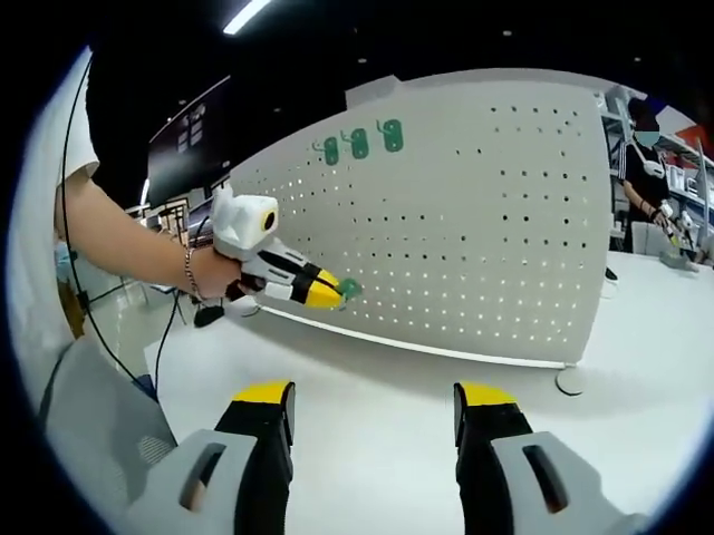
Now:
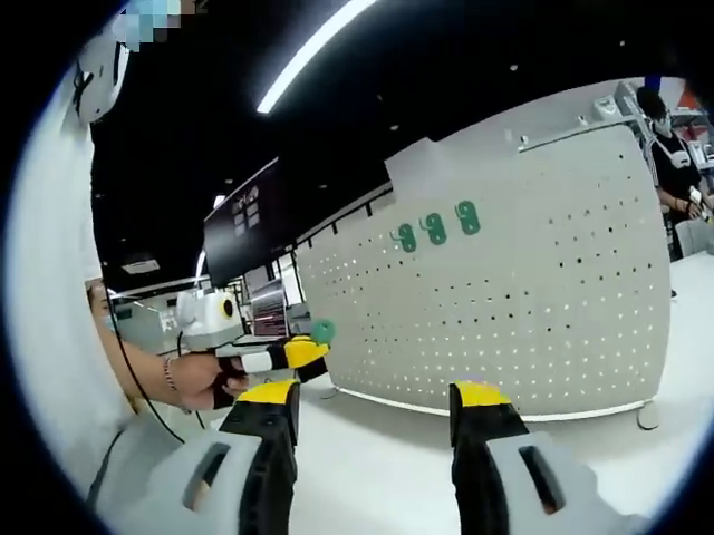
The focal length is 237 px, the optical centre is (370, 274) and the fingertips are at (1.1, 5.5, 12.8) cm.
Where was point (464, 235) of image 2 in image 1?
[386, 152]
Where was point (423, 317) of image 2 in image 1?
[351, 245]
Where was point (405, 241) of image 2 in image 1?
[328, 153]
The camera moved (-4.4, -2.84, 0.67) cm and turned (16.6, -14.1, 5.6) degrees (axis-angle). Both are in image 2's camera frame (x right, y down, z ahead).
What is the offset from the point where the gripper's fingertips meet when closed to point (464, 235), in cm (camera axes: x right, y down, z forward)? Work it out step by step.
Same point in image 1: (386, 152)
Lens distortion: too large to triangulate
Estimated depth ≈ 29.3 cm
Right of the camera ≈ 12.5 cm
Down from the camera ≈ -5.1 cm
From the fingertips = (right, down, depth) − fingertips = (12.5, -5.1, 29.3) − (1.1, 5.5, 12.8) = (11.4, -10.6, 16.5) cm
Between the fingers? no
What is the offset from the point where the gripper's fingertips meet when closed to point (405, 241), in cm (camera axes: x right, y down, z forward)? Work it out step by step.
Same point in image 1: (328, 153)
Lens distortion: too large to triangulate
Estimated depth ≈ 36.0 cm
Right of the camera ≈ 5.5 cm
Down from the camera ≈ -5.1 cm
From the fingertips = (right, down, depth) − fingertips = (5.5, -5.1, 36.0) − (1.1, 5.5, 12.8) = (4.4, -10.6, 23.2) cm
Between the fingers? no
